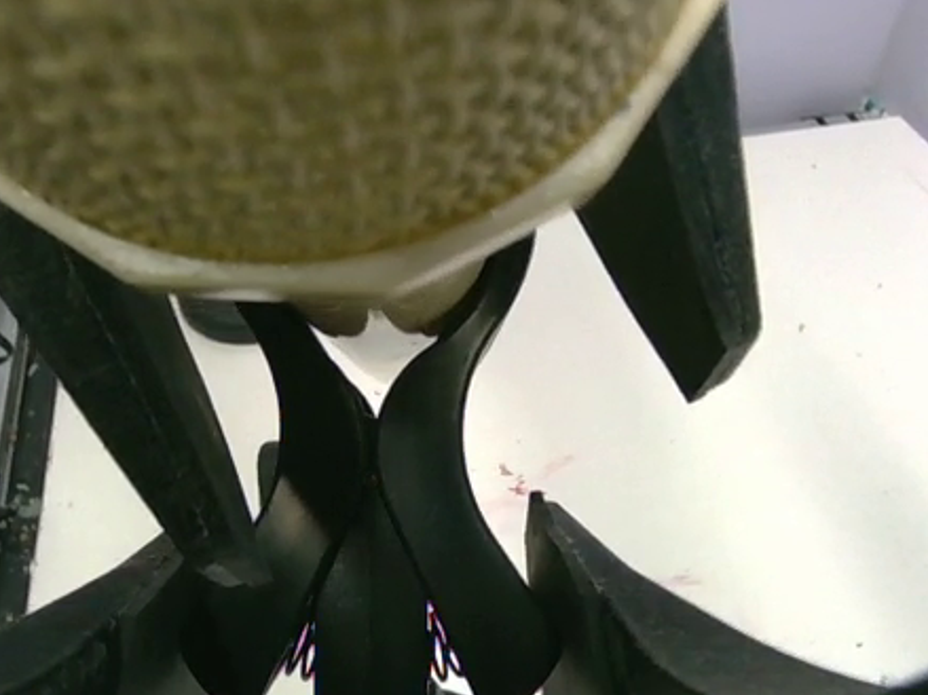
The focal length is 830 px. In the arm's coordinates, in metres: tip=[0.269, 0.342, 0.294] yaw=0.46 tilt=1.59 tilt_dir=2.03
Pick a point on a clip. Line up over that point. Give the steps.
Clip: at (368, 687)
Going straight down, the gripper lands at: (379, 523)
Error right in the image ≈ -0.001 m
Error up in the image ≈ -0.030 m
Image right, in the arm's axes = (cos(yaw), sin(yaw)) = (cos(0.46), sin(0.46)) = (0.896, 0.444)
Image up, in the arm's axes = (-sin(yaw), cos(yaw)) = (-0.444, 0.896)
Move = error right · image right + error up · image up = -0.001 · (0.896, 0.444) + (-0.030) · (-0.444, 0.896) = (0.012, -0.027) m
Target = tip + move = (0.269, 0.342) + (0.012, -0.027) = (0.281, 0.315) m
Distance to move = √(0.012² + (-0.027)²) = 0.030 m
Already lined up (within 0.02 m)? 0.030 ≥ 0.02, so no
